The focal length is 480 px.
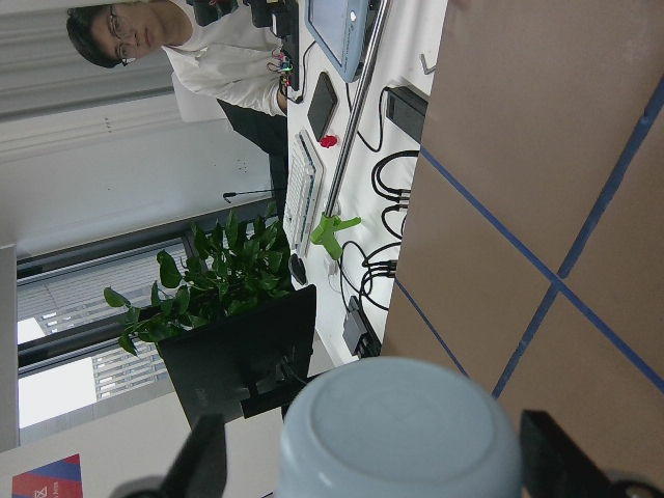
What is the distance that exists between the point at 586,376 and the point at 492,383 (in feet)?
0.52

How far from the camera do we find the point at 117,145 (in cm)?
322.9

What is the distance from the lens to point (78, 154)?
3165 mm

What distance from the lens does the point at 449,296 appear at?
0.62 m

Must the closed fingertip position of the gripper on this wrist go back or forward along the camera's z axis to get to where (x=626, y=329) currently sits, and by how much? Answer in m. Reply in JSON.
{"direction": "forward", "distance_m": 0.228}

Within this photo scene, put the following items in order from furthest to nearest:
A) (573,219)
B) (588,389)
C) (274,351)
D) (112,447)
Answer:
1. (112,447)
2. (274,351)
3. (588,389)
4. (573,219)

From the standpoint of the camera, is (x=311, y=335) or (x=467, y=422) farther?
(x=311, y=335)

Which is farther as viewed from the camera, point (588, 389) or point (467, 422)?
point (588, 389)

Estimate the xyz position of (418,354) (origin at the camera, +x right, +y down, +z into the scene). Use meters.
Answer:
(0.128, 0.171, 0.758)

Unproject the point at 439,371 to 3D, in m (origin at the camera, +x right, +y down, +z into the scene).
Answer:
(0.026, 0.033, 0.124)

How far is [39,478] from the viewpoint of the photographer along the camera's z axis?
214.9cm

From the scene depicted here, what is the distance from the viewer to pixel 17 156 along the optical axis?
119.44 inches

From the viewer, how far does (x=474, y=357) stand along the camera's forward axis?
61.0 centimetres

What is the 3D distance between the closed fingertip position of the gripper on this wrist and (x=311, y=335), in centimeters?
91.3

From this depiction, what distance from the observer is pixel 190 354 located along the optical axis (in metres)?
0.91

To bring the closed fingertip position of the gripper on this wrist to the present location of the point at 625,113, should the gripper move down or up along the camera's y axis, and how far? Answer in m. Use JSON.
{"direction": "up", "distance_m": 0.154}

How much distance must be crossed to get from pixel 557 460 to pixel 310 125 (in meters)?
1.04

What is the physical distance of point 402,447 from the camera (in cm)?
10.7

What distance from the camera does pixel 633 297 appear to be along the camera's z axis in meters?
0.37

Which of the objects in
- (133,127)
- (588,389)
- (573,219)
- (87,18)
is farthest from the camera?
(133,127)

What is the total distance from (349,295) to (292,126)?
0.45 meters

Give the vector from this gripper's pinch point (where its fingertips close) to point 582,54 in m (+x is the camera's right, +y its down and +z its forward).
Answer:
(0.171, -0.203, 0.196)

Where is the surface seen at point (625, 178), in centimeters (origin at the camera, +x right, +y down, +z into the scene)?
(21.1, -4.9, 35.2)

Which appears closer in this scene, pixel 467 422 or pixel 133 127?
pixel 467 422

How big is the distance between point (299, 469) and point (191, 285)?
2.88 metres

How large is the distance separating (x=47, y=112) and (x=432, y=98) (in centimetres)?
316.1
